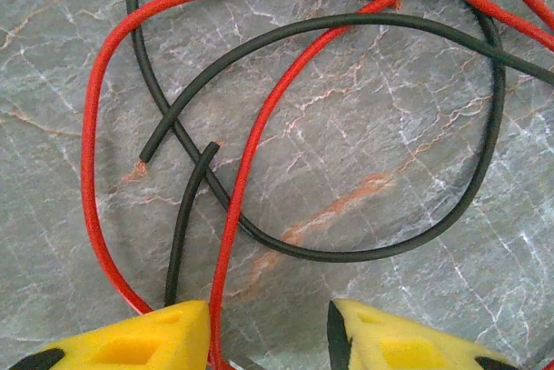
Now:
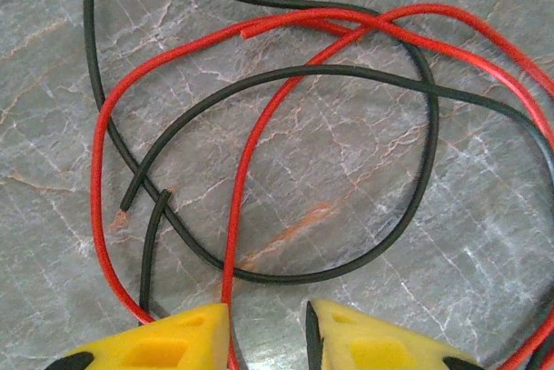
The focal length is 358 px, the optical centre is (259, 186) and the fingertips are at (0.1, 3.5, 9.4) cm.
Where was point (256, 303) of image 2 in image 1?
[299, 283]
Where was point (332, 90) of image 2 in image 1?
[396, 49]
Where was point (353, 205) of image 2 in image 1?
[410, 178]
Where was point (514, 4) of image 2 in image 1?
out of view
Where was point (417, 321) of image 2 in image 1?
[469, 310]
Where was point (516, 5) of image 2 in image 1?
out of view
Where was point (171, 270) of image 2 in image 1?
[202, 240]
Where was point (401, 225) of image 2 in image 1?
[464, 202]
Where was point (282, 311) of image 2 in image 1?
[327, 293]
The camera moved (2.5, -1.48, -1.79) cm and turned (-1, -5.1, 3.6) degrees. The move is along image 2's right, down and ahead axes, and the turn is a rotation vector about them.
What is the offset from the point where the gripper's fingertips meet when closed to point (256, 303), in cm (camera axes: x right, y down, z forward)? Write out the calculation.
Match in image 1: (299, 283)
Lens distortion: small
Corrected for the turn = (299, 283) rotated by (1, 5.1, -3.6) degrees = (337, 274)
Parallax in x = 337 - 256 = 81 px
Pixels from centre = 337 - 259 = 78 px
Depth = (focal length * move right - pixels from centre * move ahead) / parallax = (358 * 2.5 - 78 * (-1.79)) / 81 = (895 - (-139.62)) / 81 = 1034.62 / 81 = 12.8 cm
Right of the camera = (x - centre x) * depth / focal length = (256 - 259) * 12.8 / 358 = -0.1 cm
Down from the camera = (y - centre y) * depth / focal length = (303 - 186) * 12.8 / 358 = 4.2 cm
Offset = (right, down, depth) - fingertips = (-0.1, 4.2, 12.8) - (0.1, 3.5, 9.4) = (-0.2, 0.7, 3.4) cm
Between the fingers? no
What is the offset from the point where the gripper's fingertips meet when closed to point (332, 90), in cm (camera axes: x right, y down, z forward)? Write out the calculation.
Match in image 1: (396, 49)
Lens distortion: small
Corrected for the turn = (396, 49) rotated by (1, 5.1, -3.6) degrees = (425, 27)
Parallax in x = 425 - 332 = 93 px
Pixels from centre = 425 - 259 = 166 px
Depth = (focal length * move right - pixels from centre * move ahead) / parallax = (358 * 2.5 - 166 * (-1.79)) / 93 = (895 - (-297.14)) / 93 = 1192.14 / 93 = 12.8 cm
Right of the camera = (x - centre x) * depth / focal length = (332 - 259) * 12.8 / 358 = 2.6 cm
Down from the camera = (y - centre y) * depth / focal length = (90 - 186) * 12.8 / 358 = -3.4 cm
Offset = (right, down, depth) - fingertips = (2.6, -3.4, 12.8) - (0.1, 3.5, 9.4) = (2.5, -6.9, 3.4) cm
Between the fingers? no
